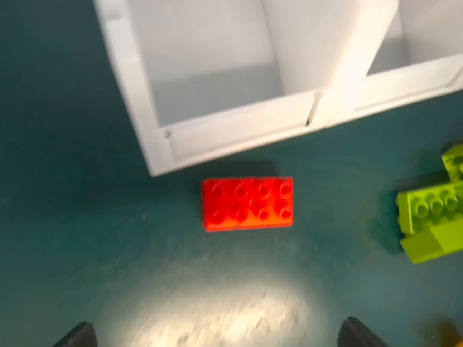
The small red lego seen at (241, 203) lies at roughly 165mm from the camera.
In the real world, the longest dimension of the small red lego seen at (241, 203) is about 65mm.
